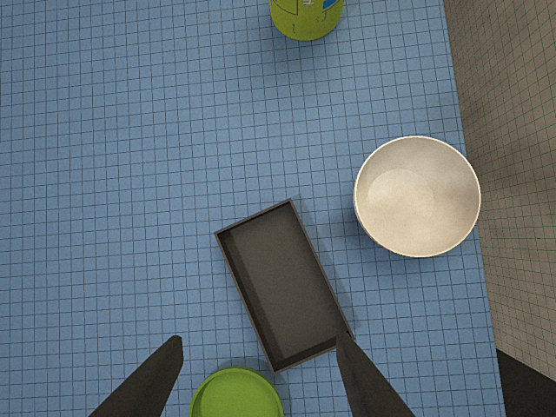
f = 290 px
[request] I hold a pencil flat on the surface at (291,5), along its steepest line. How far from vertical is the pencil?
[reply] Around 0°.
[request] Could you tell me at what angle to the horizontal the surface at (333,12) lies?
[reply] Around 89°.
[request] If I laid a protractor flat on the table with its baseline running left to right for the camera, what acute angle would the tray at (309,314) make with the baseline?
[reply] Around 66°.
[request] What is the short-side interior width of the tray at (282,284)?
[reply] Around 7.3 centimeters.
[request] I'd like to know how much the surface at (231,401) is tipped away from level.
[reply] Around 0°.
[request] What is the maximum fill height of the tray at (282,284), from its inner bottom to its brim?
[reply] Around 1.9 centimeters.
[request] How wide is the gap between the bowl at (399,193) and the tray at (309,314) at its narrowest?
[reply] Around 4.5 centimeters.
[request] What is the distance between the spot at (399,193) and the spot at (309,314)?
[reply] Around 14.2 centimeters.
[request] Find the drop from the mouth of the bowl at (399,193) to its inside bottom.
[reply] Around 3.9 centimeters.
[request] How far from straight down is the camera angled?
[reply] Around 7°.
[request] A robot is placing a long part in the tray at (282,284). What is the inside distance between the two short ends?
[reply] Around 13.0 centimeters.
